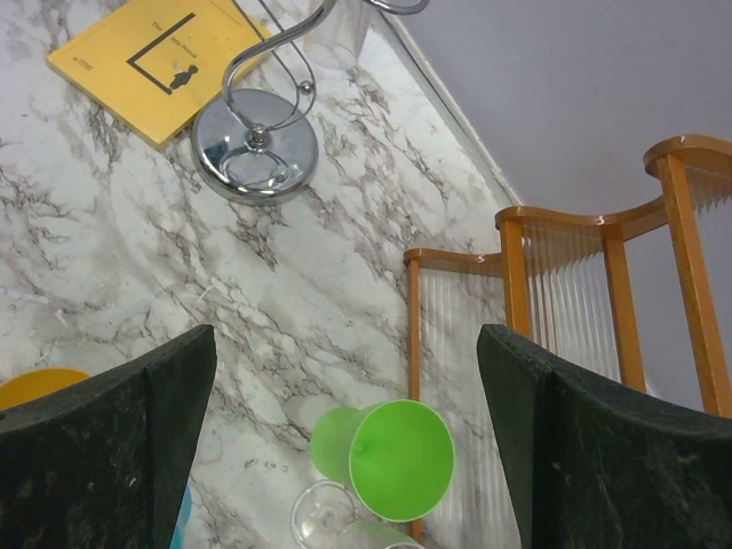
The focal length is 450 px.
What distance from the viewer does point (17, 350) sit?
0.409 m

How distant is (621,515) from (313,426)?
0.431m

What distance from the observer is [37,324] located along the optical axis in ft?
1.375

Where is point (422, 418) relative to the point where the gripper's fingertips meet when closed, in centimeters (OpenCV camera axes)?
(5.0, 9.3, 20.5)

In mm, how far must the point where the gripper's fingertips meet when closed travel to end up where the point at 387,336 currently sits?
381

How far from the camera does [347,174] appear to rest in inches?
22.42

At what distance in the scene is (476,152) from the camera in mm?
652

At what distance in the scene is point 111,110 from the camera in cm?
48.9

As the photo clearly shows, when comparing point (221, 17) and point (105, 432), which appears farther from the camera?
point (221, 17)

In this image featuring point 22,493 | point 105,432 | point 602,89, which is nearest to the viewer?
point 22,493

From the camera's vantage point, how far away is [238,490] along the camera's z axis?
43.4 cm

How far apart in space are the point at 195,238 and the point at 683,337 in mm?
601

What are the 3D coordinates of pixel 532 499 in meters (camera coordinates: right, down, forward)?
(0.038, 0.052, 0.104)

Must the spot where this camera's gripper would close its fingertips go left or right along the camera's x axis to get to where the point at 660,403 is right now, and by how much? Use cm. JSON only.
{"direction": "right", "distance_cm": 6.0}

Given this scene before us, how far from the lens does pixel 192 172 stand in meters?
0.507

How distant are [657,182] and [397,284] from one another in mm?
312

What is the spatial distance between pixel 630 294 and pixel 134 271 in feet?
1.643

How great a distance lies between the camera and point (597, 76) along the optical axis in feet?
1.612

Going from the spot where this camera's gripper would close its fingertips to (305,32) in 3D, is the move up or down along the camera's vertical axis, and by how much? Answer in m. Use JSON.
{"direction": "up", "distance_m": 0.218}

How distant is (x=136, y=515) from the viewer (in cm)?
9.5

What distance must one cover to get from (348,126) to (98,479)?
56.1 centimetres

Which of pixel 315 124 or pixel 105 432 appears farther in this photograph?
pixel 315 124

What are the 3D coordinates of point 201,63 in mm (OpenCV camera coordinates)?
(-198, -253, 531)

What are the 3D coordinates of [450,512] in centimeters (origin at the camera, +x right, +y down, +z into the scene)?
(9.0, 25.9, 49.0)

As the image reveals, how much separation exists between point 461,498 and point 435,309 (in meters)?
0.215

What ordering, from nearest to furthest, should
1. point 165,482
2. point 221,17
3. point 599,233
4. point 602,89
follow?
point 165,482 < point 599,233 < point 602,89 < point 221,17
